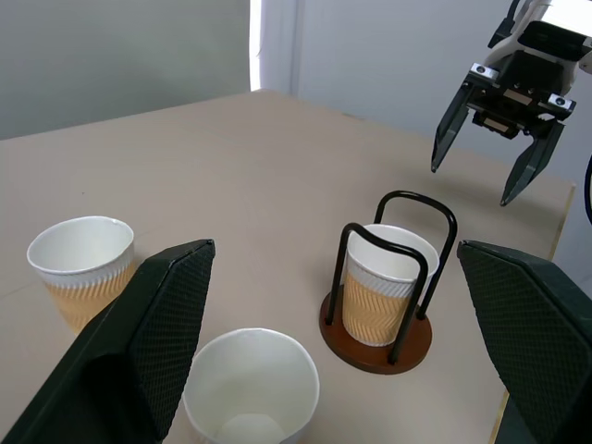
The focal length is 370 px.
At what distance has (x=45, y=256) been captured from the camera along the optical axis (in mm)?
260

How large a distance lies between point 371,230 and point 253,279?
134 mm

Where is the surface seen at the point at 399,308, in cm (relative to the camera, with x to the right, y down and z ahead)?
(7.7, 6.3, 27.1)

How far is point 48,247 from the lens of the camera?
0.265m

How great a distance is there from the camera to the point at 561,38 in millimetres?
222

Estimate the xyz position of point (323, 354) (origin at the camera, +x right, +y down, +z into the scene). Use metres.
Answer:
(0.023, 0.110, 0.306)

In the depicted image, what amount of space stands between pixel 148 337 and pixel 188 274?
0.069ft

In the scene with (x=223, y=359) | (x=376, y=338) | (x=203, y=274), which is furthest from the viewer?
(x=376, y=338)

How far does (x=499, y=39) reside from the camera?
0.289 metres

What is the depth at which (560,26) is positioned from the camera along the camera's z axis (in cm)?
21.6

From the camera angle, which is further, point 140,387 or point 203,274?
point 203,274

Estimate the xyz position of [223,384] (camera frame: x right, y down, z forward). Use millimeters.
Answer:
(-44, 97, 220)

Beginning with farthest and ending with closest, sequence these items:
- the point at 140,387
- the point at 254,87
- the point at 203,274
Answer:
the point at 254,87 → the point at 203,274 → the point at 140,387

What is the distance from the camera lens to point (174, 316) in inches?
2.87

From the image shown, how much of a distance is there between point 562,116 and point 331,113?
0.647 meters

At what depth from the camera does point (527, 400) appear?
0.072 metres

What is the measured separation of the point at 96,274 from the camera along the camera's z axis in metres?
0.246

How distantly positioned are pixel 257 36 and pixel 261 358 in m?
0.986

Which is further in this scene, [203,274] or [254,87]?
[254,87]

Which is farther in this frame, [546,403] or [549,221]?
[549,221]

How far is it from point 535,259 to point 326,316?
0.248 meters

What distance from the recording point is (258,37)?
3.310ft

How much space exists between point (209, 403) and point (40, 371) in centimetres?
15.3
